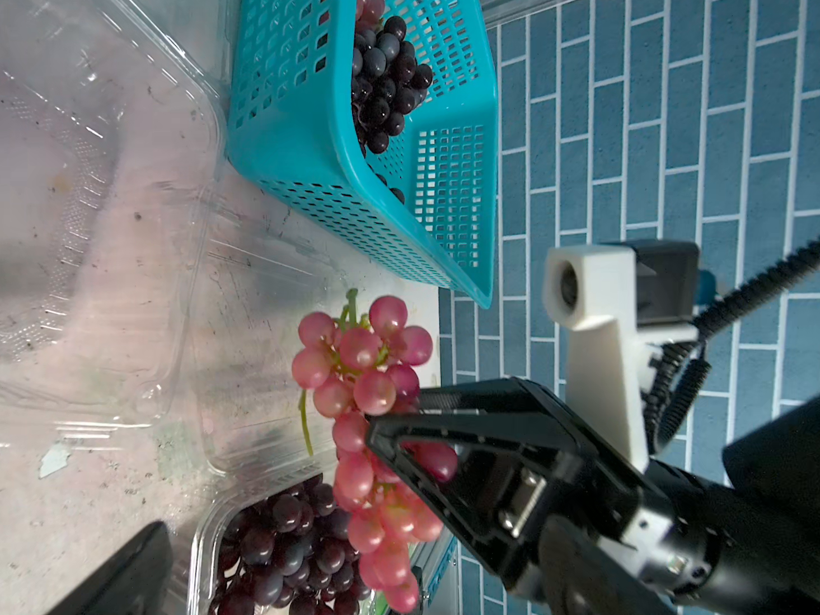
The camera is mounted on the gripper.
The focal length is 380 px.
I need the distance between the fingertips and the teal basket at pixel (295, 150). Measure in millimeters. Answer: My estimate: 154 millimetres.
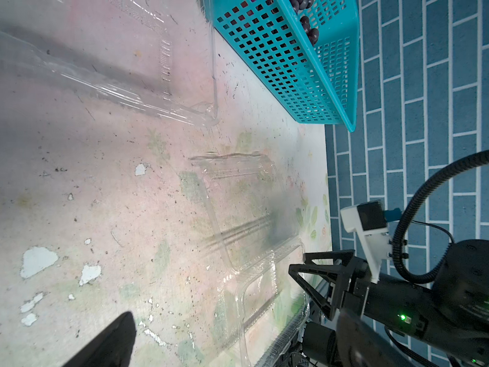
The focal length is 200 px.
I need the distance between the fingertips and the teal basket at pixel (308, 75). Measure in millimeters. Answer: My estimate: 304 millimetres.
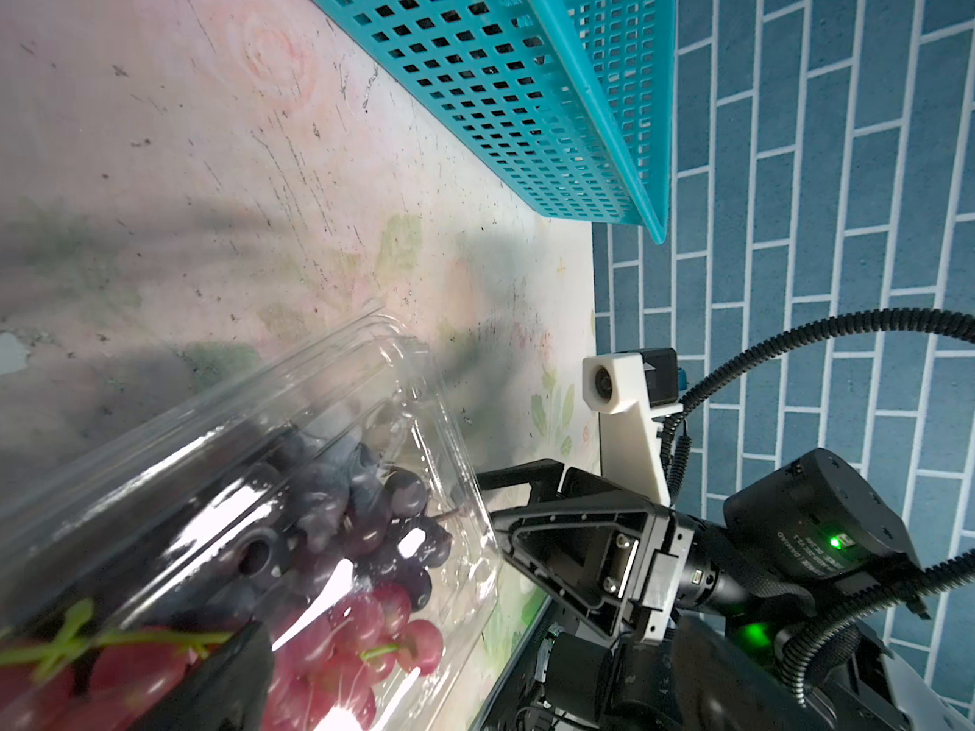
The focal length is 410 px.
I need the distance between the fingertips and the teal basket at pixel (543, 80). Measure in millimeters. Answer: My estimate: 207 millimetres.
